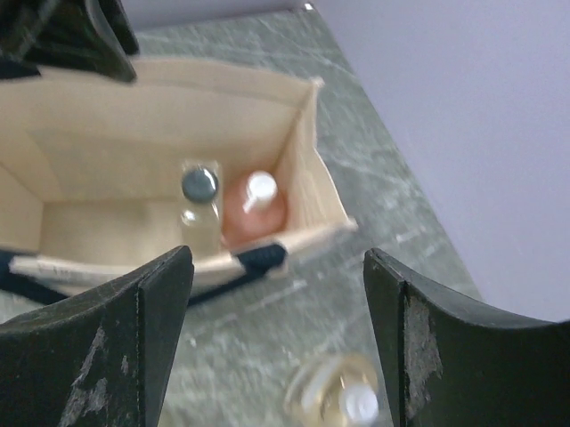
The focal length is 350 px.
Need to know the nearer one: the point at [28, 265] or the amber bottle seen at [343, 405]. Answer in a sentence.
The point at [28, 265] sits closer.

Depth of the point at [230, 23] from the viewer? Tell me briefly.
Roughly 659 mm.

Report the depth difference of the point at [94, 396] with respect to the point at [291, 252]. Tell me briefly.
Looks like -201 mm.

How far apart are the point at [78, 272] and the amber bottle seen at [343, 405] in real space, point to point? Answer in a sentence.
It comes to 245 mm.

